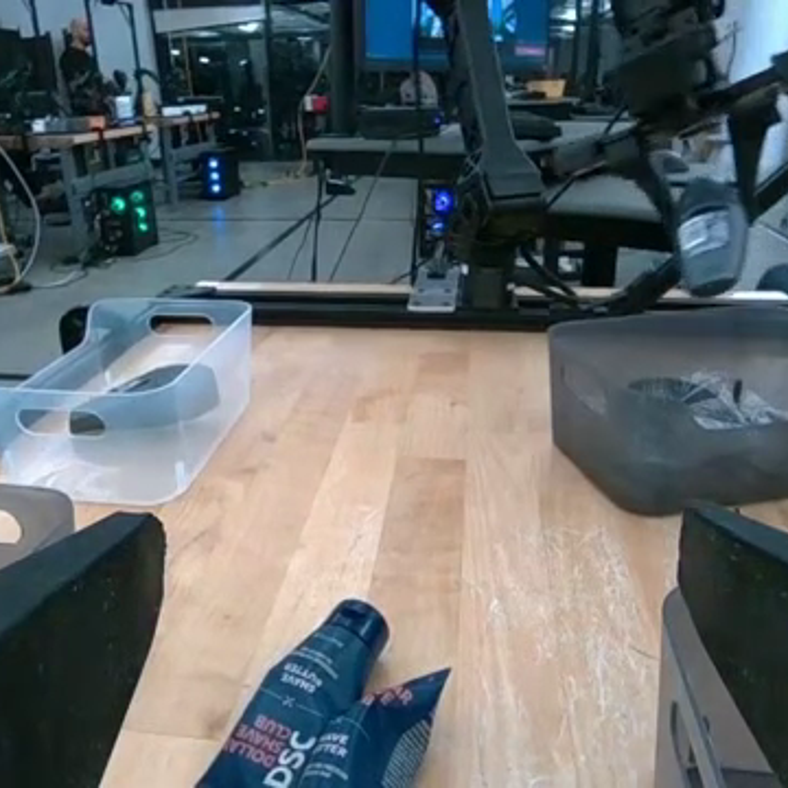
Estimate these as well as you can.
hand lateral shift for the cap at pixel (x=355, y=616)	Left by 0.01 metres
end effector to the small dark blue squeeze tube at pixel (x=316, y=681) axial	0.13 metres
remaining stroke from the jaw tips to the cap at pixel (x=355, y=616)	0.17 metres
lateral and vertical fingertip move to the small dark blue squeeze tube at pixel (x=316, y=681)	Left by 0.03 metres; down by 0.15 metres
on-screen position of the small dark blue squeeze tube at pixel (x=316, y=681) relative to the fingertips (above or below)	Below
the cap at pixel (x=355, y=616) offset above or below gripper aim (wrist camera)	Down by 0.14 metres
